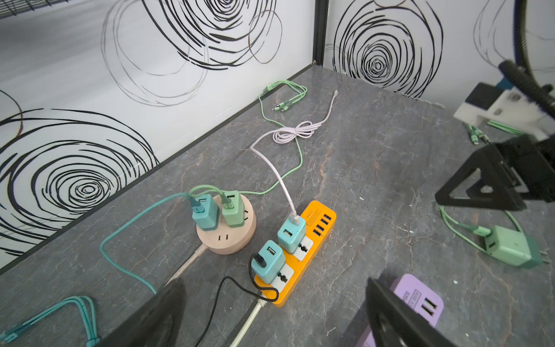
**Question:** Would moving the round beige socket located at 224,240 a bit to the left, as the camera sees it, bring it sideways closer to the orange power strip located at 318,216?
**Answer:** no

**Question:** If the robot visits the purple power strip located at 419,297 first and then the orange power strip located at 318,216, which way does it travel between them, right or left?
**Answer:** left

**Question:** If the arm is centered on the round beige socket located at 224,240 and needs to be centered on the purple power strip located at 419,297, does it move left or right in the camera view?
**Answer:** right

